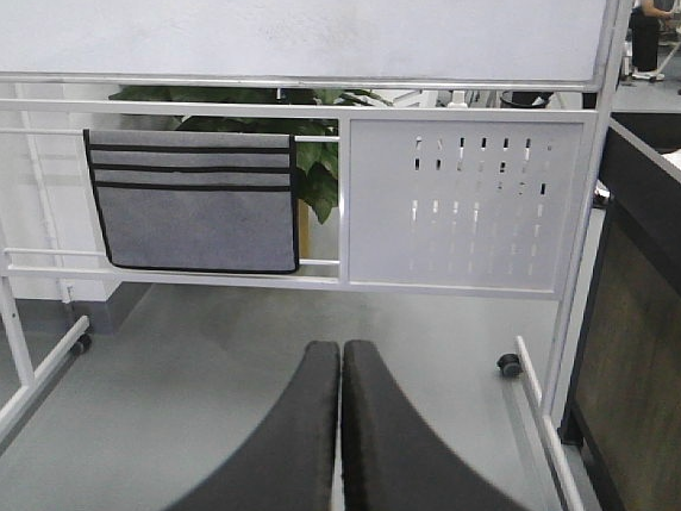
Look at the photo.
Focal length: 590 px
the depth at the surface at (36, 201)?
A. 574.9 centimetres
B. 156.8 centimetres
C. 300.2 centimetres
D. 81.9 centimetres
B. 156.8 centimetres
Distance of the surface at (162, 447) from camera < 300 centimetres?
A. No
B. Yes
B. Yes
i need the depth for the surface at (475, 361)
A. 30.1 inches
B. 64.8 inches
B. 64.8 inches
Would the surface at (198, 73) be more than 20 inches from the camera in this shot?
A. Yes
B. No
A. Yes
